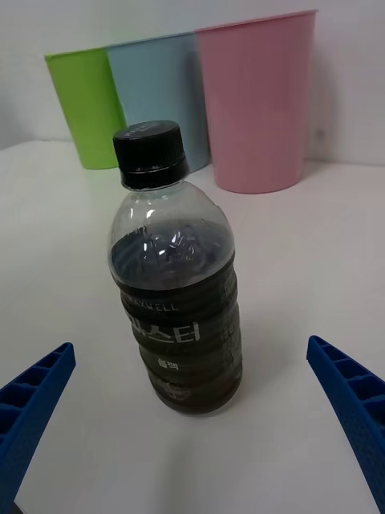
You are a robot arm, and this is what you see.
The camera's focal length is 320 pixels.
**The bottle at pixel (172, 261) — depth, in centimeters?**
14.6 centimeters

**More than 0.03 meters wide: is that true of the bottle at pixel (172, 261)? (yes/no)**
Yes

